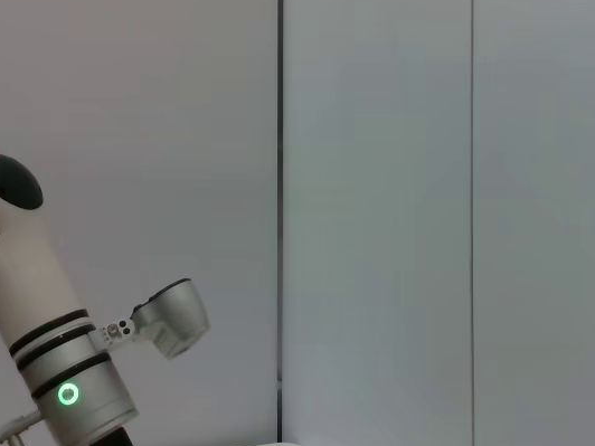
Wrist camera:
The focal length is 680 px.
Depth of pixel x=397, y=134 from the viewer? It's roughly 69.1 cm from the lens.
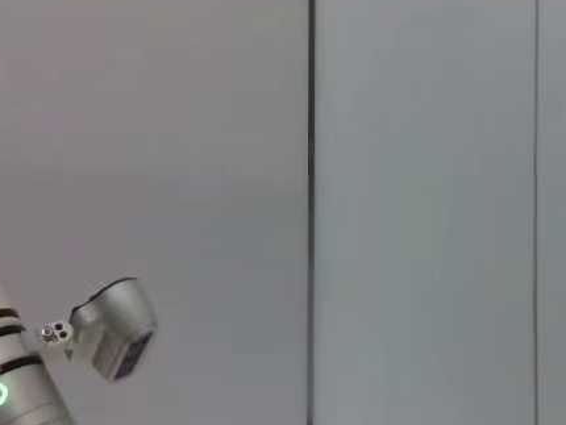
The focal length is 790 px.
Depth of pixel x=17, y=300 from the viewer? It's roughly 82.5 cm from the lens.
